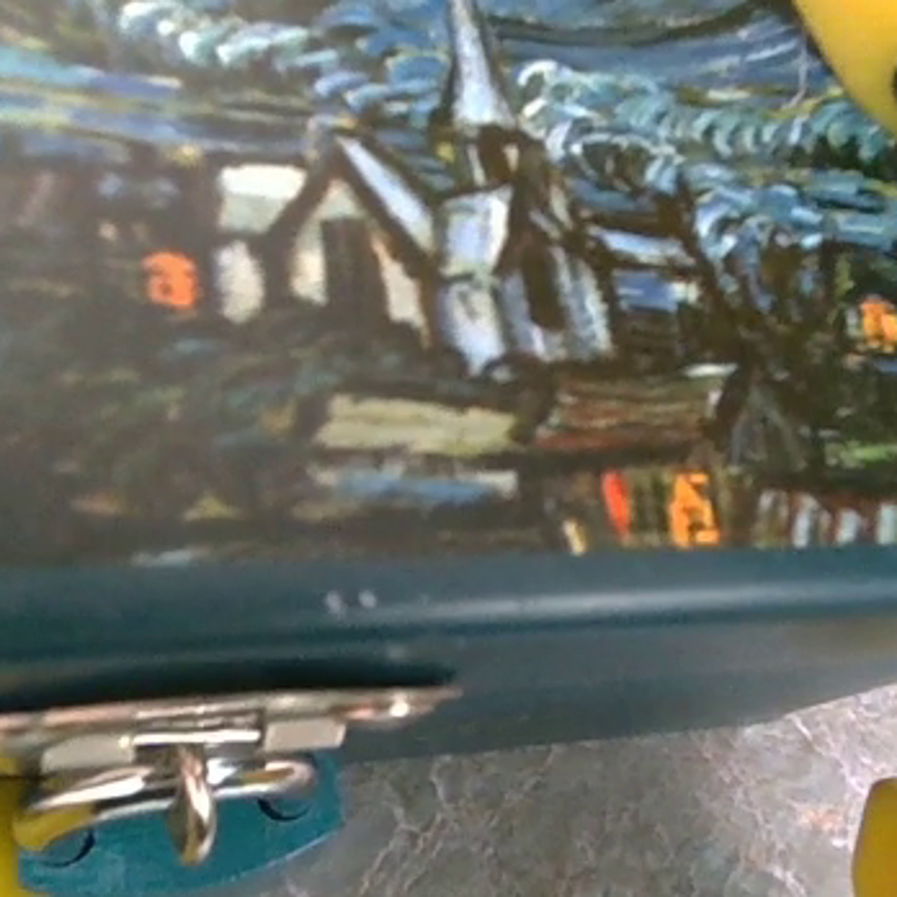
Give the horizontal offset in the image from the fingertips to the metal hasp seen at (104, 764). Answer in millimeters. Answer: 23 millimeters to the left
